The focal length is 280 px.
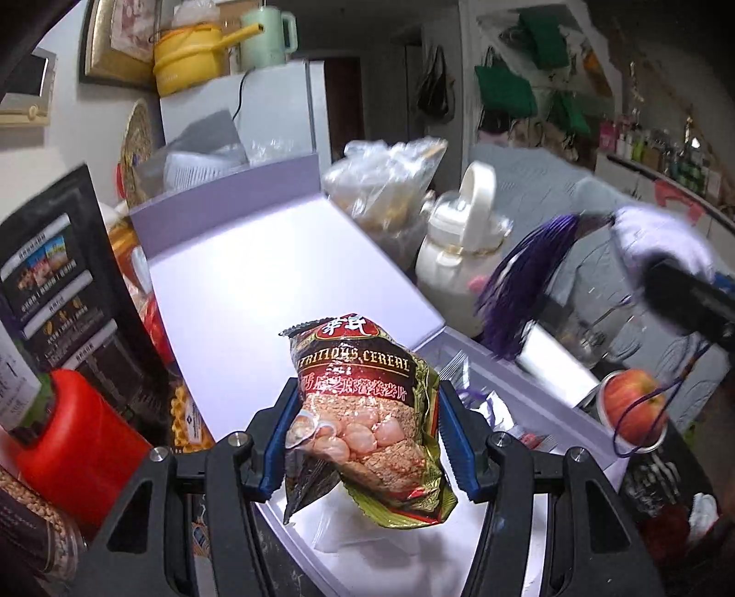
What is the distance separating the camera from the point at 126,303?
0.179m

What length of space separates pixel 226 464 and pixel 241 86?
2.921 ft

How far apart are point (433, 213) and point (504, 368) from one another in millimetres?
161

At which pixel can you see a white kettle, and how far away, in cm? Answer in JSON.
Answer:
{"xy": [464, 248], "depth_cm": 24.4}

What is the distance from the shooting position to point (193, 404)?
201 mm

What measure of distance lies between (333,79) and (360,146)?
3466 millimetres

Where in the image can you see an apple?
(637, 412)

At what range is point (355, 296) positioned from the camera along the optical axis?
25.4cm

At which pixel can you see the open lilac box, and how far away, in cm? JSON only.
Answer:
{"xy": [257, 285], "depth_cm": 23.7}

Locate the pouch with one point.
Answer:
[662, 239]

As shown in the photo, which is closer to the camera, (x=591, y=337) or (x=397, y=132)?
(x=591, y=337)

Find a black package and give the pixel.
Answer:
(60, 275)

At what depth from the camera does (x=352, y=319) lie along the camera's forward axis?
0.370 ft

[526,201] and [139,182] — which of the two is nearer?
[139,182]

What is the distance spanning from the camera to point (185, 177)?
306 millimetres

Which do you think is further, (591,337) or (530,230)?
(530,230)

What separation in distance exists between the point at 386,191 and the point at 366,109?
3579 mm

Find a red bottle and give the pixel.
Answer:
(77, 441)

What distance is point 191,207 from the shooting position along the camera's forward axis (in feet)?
0.753

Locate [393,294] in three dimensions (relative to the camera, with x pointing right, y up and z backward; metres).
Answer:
(0.026, 0.016, -0.267)

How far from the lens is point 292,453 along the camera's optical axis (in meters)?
0.077

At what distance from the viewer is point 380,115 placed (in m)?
2.774

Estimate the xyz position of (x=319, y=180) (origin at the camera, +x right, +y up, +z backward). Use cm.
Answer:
(-5.7, 15.8, -31.4)
